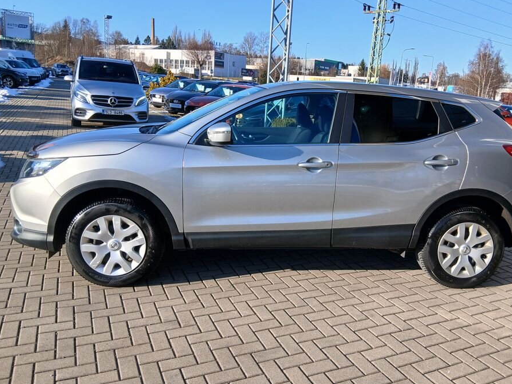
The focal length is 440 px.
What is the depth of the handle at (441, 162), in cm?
326.4
